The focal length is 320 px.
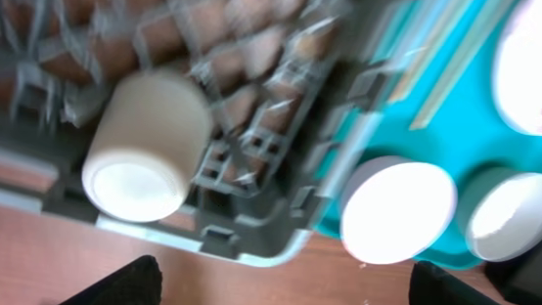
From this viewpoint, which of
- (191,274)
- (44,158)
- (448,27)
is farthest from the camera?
(191,274)

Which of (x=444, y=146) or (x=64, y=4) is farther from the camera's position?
(x=444, y=146)

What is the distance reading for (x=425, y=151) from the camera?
1.154 feet

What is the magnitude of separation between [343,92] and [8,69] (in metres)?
0.243

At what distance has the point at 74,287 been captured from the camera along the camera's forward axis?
328 millimetres

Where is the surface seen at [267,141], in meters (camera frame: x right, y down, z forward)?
(-0.003, -0.010, 0.293)

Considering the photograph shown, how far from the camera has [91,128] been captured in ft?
0.872

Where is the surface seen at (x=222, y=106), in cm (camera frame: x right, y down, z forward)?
(-4.1, -3.9, 27.3)

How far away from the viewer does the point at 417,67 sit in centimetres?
31.2

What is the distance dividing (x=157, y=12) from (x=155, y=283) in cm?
21.3

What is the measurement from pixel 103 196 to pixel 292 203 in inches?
5.18

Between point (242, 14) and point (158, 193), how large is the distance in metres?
0.157

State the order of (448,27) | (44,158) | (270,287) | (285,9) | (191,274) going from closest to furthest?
(44,158)
(285,9)
(448,27)
(191,274)
(270,287)

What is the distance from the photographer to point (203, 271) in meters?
0.353

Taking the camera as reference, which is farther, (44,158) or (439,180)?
(439,180)

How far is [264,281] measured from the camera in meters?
0.376

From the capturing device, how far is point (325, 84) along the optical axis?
27.2cm

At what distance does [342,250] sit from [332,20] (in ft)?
0.863

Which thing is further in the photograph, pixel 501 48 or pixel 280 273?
pixel 280 273

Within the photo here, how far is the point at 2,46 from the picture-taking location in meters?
0.231

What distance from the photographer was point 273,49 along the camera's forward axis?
0.272 meters

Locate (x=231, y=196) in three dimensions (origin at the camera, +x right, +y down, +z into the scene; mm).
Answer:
(-37, 42, 299)

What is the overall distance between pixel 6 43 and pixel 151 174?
0.516 feet
